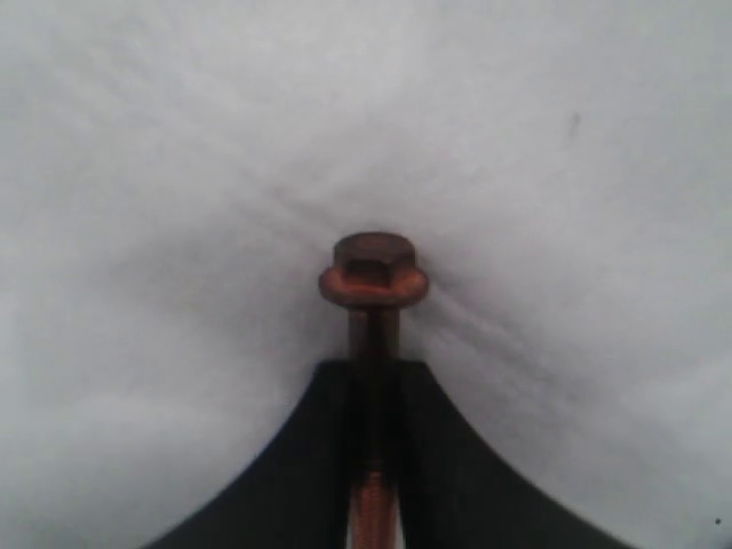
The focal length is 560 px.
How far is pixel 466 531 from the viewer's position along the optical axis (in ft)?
0.204

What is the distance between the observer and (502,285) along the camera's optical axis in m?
0.124

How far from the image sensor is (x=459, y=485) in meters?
0.073

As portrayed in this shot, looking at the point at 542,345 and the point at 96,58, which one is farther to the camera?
the point at 542,345

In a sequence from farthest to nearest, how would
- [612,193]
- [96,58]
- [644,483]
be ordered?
[644,483]
[612,193]
[96,58]

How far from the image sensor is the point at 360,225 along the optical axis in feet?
0.381

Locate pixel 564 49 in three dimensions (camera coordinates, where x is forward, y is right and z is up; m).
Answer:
(0.111, 0.038, 0.039)

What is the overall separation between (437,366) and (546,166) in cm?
4.9

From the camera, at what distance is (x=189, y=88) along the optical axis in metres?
0.104

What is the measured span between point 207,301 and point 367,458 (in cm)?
4.5

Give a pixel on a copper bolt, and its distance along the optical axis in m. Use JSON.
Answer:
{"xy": [373, 275], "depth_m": 0.098}

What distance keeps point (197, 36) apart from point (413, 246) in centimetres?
5.5

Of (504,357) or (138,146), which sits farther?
(504,357)

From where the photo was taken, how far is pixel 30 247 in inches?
4.30

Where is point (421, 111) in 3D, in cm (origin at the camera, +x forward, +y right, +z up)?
(11.1, 1.1, 2.7)

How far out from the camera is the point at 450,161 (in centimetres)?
11.5

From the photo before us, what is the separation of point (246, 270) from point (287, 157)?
0.025m

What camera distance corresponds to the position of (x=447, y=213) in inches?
4.64
